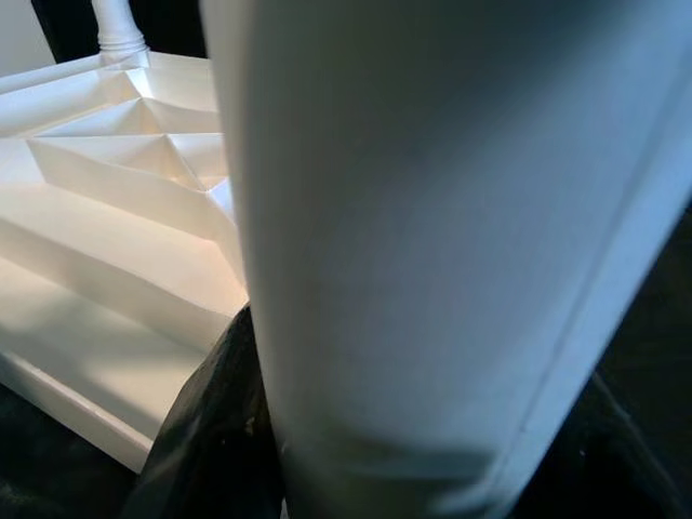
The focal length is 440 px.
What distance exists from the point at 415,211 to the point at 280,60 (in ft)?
0.07

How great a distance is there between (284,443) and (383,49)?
5.3cm

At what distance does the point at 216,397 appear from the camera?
60mm

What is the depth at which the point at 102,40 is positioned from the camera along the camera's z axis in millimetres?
389

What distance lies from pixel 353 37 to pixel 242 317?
0.05 m

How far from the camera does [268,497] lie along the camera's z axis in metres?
0.07

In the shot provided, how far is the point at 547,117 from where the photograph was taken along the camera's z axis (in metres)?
0.04

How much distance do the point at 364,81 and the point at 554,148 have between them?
0.02 m

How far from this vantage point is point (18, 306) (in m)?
0.19

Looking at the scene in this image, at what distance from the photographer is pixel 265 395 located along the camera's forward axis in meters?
0.06

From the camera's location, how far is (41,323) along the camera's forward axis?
7.09 inches

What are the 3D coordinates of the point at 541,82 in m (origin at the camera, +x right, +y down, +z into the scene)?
(0.018, -0.016, 0.040)

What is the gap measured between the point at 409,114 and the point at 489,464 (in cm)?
4.4

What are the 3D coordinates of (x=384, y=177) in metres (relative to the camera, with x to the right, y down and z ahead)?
(0.004, -0.008, 0.045)

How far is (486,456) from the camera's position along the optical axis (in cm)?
5.5

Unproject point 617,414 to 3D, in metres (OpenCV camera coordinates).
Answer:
(0.036, 0.022, 0.058)

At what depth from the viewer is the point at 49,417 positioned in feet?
0.51

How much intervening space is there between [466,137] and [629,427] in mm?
45
